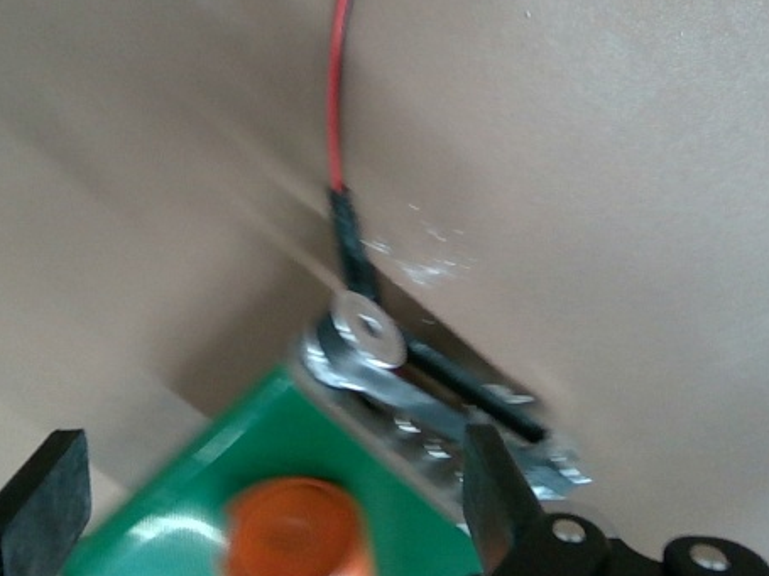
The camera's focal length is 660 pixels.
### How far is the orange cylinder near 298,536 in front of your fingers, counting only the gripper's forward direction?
6 centimetres

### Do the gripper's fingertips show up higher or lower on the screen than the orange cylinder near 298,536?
higher

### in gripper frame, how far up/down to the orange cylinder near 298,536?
6 centimetres down

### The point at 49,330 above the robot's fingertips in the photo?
yes

